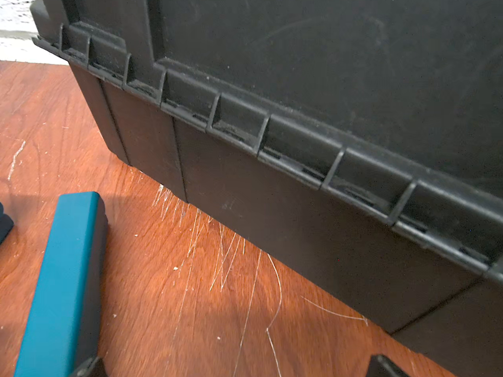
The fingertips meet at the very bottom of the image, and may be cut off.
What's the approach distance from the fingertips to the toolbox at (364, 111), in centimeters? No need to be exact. about 4cm
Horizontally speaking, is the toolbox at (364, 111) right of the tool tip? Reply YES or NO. YES
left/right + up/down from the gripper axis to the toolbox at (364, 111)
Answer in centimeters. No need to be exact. right by 4cm, then up by 8cm
